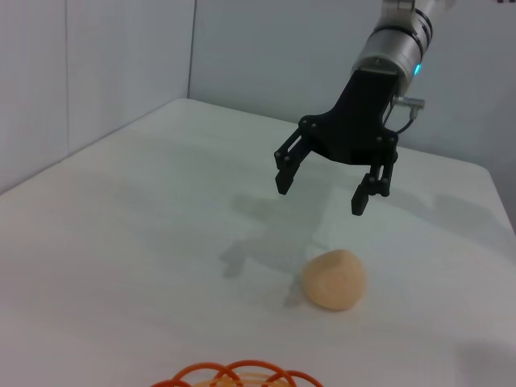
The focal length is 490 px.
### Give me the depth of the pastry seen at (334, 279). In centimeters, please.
44.4 centimeters

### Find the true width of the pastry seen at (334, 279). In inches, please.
2.4 inches

